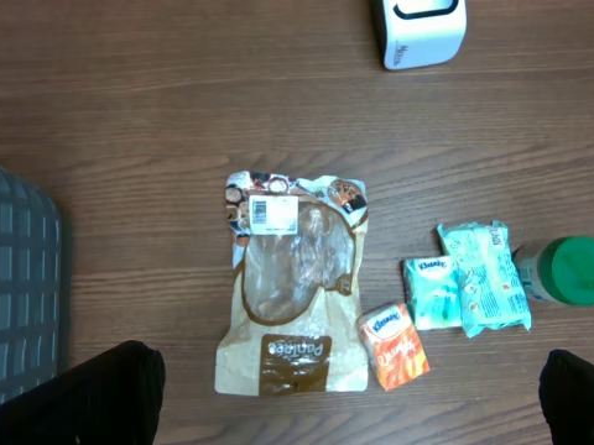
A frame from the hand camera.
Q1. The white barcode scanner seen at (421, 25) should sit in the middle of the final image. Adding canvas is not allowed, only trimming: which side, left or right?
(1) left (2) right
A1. 1

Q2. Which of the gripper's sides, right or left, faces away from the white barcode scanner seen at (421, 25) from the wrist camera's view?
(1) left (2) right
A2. 1

